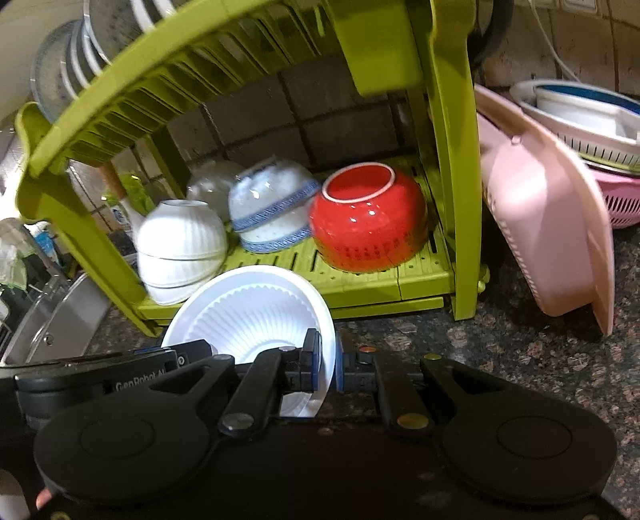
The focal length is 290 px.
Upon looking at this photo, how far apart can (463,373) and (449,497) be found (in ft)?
0.14

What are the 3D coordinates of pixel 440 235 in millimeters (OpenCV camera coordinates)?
(111, -27, 280)

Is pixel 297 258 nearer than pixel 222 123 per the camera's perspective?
Yes

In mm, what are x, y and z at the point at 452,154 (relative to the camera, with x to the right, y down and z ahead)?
(73, -63, 156)

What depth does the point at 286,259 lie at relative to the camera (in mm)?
331

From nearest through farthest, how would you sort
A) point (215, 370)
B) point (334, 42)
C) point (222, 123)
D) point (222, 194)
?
point (215, 370) < point (334, 42) < point (222, 194) < point (222, 123)

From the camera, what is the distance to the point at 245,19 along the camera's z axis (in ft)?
0.46

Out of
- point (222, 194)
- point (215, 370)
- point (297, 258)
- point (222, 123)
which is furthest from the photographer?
point (222, 123)

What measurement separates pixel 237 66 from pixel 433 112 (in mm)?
162

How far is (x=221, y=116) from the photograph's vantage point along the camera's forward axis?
451 mm

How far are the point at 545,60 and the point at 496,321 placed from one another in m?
0.42

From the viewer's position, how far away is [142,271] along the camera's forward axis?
0.32 metres

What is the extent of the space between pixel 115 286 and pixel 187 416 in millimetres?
368

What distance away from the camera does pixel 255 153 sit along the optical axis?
1.623ft

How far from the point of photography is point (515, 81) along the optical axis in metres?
0.34

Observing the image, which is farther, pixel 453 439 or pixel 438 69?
pixel 438 69

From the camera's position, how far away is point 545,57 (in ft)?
0.96

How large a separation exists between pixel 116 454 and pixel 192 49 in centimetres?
23.6

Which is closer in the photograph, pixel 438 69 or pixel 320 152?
pixel 438 69

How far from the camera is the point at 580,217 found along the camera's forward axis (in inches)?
5.43

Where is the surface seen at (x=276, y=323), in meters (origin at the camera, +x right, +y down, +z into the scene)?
(-0.035, 0.041, 0.198)

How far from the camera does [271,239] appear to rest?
1.111ft
